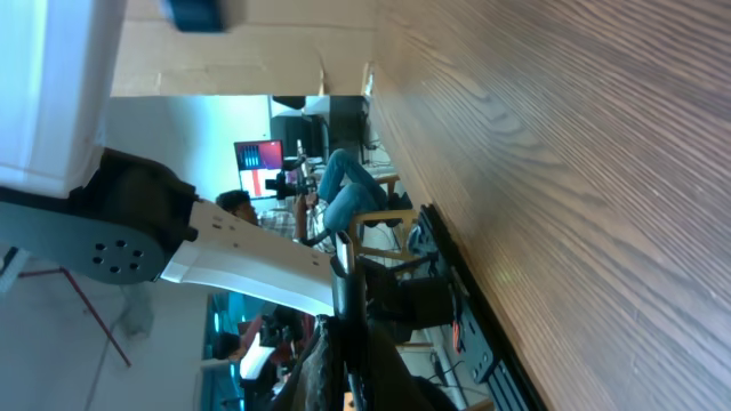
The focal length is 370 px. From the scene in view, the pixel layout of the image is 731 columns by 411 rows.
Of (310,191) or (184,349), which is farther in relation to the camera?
(184,349)

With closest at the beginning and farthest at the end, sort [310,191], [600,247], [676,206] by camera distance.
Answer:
[676,206]
[600,247]
[310,191]

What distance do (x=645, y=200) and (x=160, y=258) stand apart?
0.339 meters

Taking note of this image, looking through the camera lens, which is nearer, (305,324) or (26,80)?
(26,80)

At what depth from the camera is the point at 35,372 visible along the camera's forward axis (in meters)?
2.850

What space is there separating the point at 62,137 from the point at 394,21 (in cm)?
56.7

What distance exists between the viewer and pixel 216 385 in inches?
142.92

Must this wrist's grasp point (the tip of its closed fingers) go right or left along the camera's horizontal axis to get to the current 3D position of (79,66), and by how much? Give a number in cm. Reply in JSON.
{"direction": "left", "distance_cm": 16.0}

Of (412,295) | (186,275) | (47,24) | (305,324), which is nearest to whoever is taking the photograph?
(47,24)

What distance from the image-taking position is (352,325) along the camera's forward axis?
0.271 feet

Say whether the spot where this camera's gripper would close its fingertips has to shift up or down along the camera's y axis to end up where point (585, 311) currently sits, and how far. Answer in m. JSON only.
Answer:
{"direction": "down", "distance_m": 0.050}

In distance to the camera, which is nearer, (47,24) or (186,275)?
(47,24)

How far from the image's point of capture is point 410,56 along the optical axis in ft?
1.956

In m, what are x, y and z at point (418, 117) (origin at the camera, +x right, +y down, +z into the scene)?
(0.088, -0.136, 0.584)

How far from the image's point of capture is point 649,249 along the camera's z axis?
23.6 cm

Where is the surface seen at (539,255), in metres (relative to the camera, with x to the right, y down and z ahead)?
(0.162, 0.047, 0.337)

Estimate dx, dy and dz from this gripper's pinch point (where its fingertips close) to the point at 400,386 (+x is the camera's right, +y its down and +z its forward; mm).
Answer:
(7, -4, -33)

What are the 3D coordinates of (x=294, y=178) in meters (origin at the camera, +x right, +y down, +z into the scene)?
(-0.504, -0.184, 2.745)

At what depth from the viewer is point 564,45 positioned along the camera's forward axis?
290 millimetres

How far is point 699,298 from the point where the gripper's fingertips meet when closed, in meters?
0.226

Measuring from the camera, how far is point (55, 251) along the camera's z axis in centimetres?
25.5

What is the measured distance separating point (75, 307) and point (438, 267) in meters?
4.045

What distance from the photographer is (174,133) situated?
338.4cm

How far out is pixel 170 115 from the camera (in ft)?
10.895

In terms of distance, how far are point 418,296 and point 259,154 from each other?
99.33 inches

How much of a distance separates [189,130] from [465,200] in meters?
3.465

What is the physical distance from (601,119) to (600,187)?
0.161 feet
